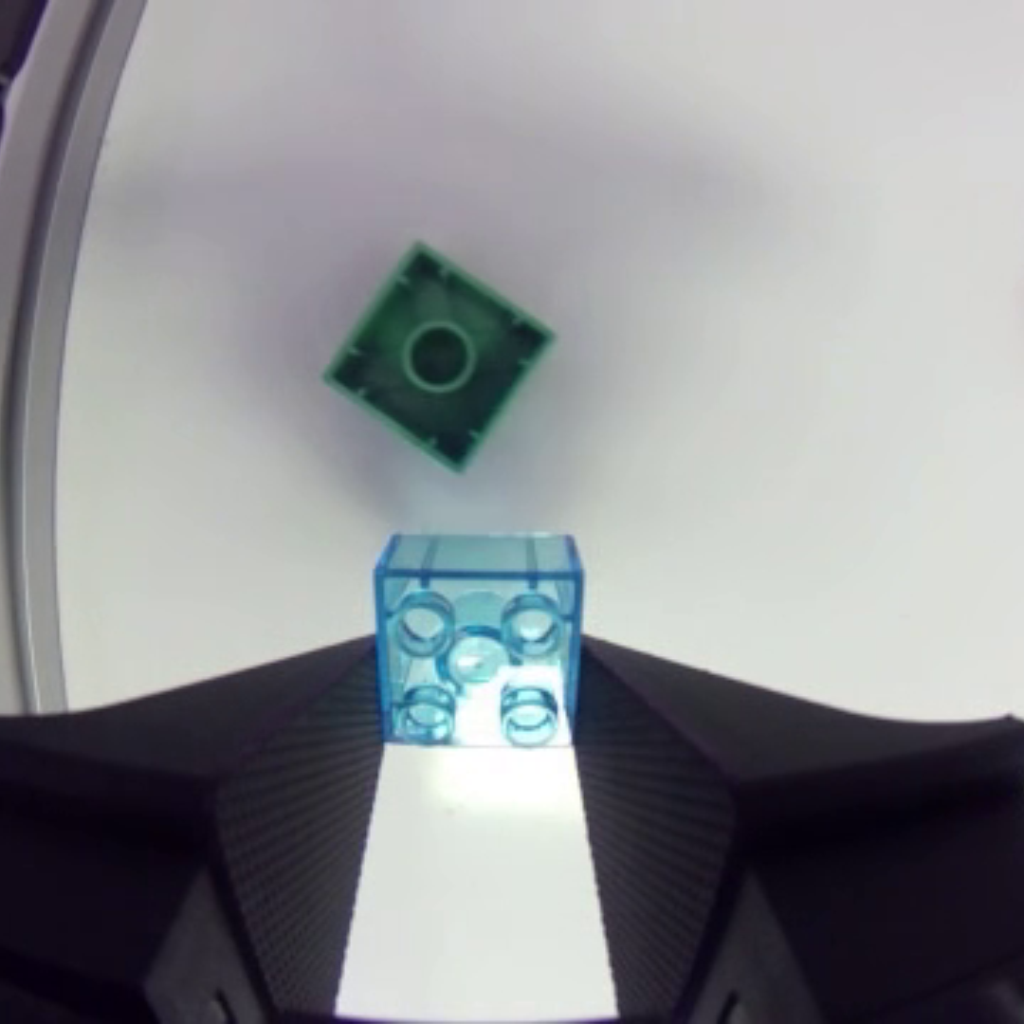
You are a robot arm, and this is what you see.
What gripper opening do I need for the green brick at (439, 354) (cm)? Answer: That'd be about 3.2 cm.
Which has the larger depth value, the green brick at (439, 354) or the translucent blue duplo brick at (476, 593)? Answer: My answer is the green brick.
